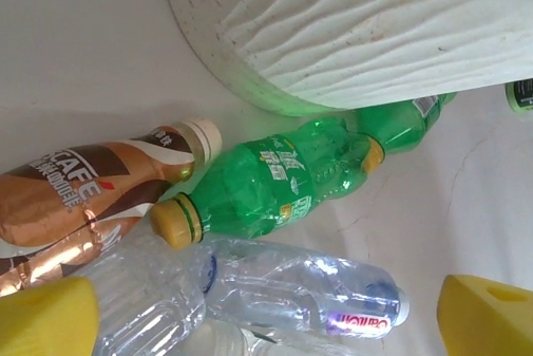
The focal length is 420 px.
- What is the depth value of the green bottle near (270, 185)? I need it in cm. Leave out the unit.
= 25.3
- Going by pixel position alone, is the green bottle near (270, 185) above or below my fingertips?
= above
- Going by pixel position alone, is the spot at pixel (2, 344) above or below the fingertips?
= below
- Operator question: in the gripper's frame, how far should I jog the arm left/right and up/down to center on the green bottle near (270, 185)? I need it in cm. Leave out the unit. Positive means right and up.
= (+0.4, -6.1)
